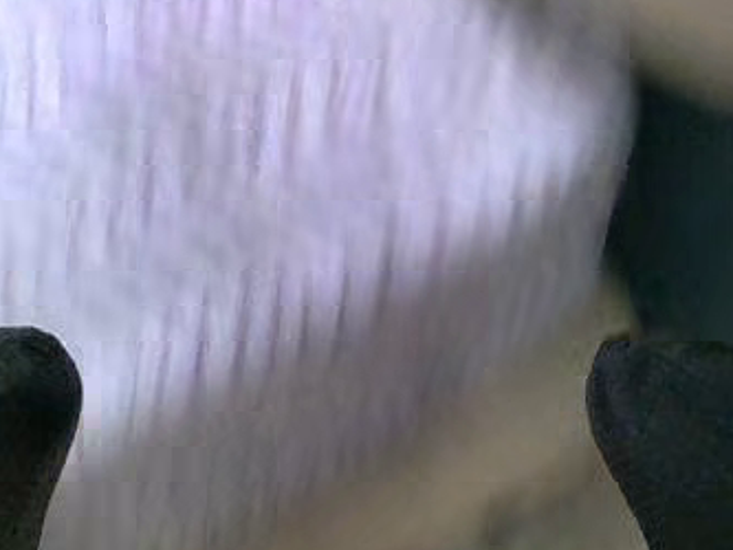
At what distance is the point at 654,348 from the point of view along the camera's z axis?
0.315 feet

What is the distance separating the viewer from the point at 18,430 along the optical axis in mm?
84

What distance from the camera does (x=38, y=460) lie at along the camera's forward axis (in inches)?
3.55

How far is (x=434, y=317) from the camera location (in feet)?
1.213

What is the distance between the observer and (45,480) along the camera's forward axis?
0.094m

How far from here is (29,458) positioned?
87mm

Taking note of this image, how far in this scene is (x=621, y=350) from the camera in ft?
0.335

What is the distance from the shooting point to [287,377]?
0.345m
